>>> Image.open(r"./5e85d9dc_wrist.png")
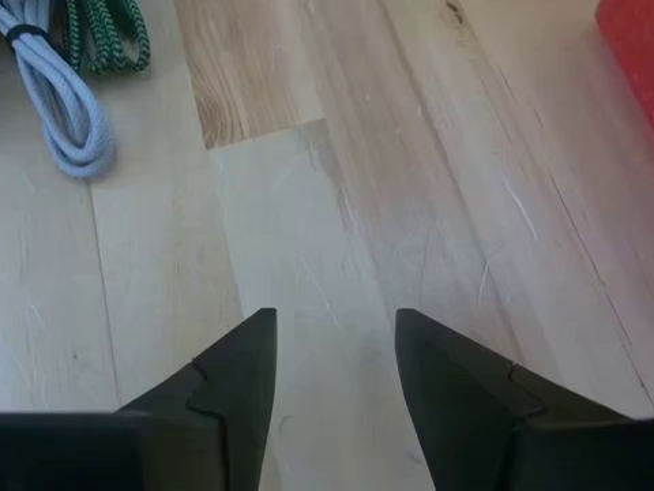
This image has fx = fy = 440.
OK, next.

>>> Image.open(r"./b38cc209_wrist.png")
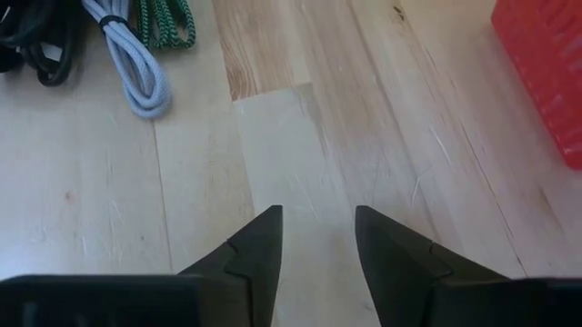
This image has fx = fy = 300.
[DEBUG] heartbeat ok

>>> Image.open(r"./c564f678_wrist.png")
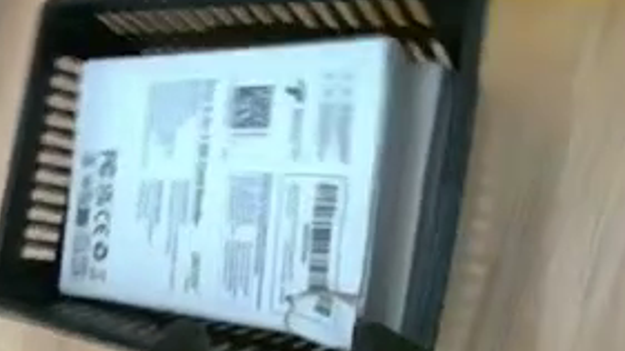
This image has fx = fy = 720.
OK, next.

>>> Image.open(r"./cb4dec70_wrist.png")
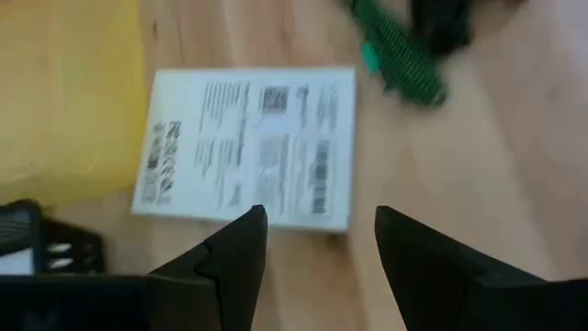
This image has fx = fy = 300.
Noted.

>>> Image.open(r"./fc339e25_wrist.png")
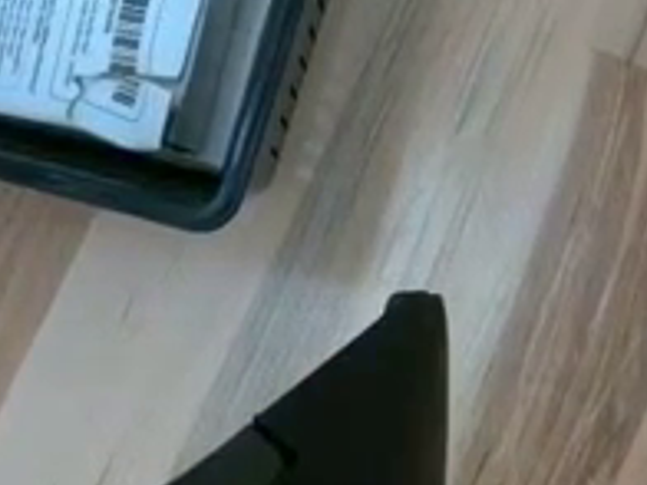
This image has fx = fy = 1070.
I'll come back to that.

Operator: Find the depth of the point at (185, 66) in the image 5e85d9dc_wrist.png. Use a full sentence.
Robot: The picture puts the point at (185, 66) in the image 5e85d9dc_wrist.png at a depth of 6.5 inches.
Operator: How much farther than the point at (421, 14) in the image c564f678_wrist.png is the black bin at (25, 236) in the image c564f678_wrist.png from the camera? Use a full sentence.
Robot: Along the viewing axis, the black bin at (25, 236) in the image c564f678_wrist.png lies beyond the point at (421, 14) in the image c564f678_wrist.png by 1.7 inches.
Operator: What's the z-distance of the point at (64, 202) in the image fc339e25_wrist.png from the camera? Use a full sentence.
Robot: The point at (64, 202) in the image fc339e25_wrist.png appears at a camera distance of 10.2 inches.
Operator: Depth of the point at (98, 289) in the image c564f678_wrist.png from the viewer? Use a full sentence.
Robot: From the lens, the point at (98, 289) in the image c564f678_wrist.png is about 9.3 inches away.
